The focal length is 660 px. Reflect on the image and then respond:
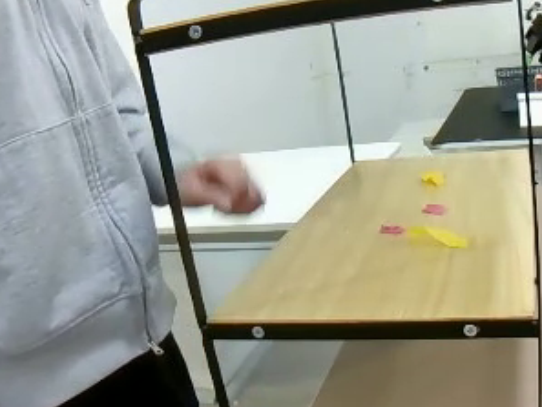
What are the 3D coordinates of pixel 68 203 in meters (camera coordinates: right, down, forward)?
(-0.198, -0.002, 0.629)

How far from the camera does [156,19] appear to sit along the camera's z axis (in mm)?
369

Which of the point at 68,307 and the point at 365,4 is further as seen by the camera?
the point at 68,307

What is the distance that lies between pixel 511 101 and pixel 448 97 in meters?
1.293

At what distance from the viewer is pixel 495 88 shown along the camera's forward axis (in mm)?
2628

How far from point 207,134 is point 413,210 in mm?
1848

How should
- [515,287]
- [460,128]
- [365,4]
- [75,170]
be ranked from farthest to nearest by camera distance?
[460,128] > [75,170] > [515,287] > [365,4]

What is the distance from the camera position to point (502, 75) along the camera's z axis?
2.277m

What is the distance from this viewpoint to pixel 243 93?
2630mm

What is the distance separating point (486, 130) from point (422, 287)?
169.8 centimetres

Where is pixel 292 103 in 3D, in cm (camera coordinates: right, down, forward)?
(10.0, -47.0, 307.1)

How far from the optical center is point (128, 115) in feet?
2.555

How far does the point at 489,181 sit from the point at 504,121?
1.608 m

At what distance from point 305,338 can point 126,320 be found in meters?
0.354

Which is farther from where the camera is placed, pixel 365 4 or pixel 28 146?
pixel 28 146

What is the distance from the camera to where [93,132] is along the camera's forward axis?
680 millimetres

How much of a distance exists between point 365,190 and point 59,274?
0.303 m

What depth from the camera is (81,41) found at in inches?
27.02

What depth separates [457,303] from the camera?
36.1cm

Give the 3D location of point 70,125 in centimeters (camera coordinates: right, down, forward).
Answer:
(-20.3, -8.1, 64.9)

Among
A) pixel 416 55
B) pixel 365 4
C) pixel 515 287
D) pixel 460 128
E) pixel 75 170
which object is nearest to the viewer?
pixel 365 4

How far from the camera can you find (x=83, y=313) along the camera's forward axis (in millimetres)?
631

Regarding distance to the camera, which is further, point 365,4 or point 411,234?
point 411,234
